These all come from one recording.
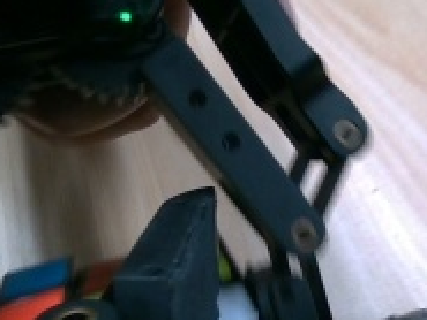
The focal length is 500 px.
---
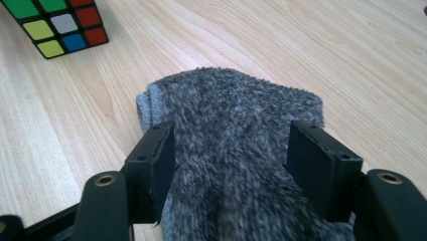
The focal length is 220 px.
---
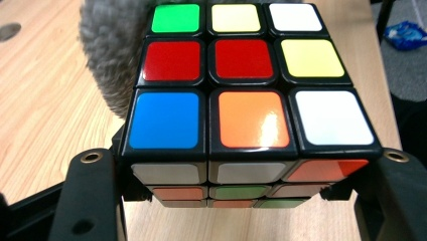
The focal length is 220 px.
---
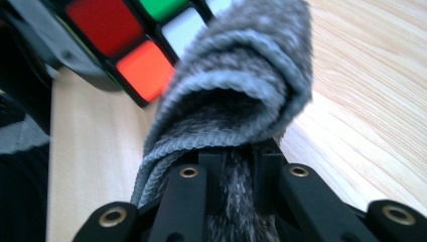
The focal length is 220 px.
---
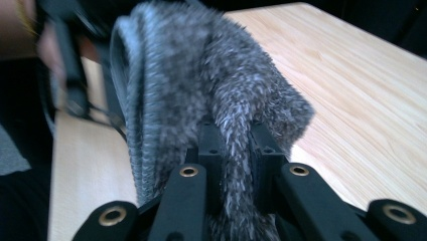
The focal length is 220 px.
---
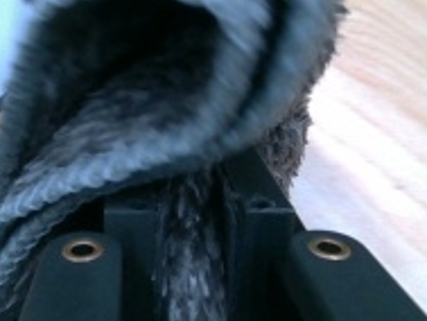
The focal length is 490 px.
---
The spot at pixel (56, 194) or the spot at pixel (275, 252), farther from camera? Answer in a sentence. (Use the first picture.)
Of the spot at pixel (56, 194) and the spot at pixel (275, 252), the one with the larger depth is the spot at pixel (56, 194).

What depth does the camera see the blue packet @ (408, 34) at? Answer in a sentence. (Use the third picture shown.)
The distance from the camera to the blue packet @ (408, 34) is 44.4 inches.

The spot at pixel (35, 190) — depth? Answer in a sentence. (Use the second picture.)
From where the picture was taken, the spot at pixel (35, 190) is about 5.4 inches away.

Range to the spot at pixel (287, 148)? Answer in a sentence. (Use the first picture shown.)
The spot at pixel (287, 148) has a depth from the camera of 8.7 inches.

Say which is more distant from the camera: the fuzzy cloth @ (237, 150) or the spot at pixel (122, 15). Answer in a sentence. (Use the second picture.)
Of the fuzzy cloth @ (237, 150) and the spot at pixel (122, 15), the one sitting further away is the spot at pixel (122, 15).

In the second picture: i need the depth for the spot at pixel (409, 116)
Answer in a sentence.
Along the camera's viewing axis, the spot at pixel (409, 116) is 7.6 inches out.

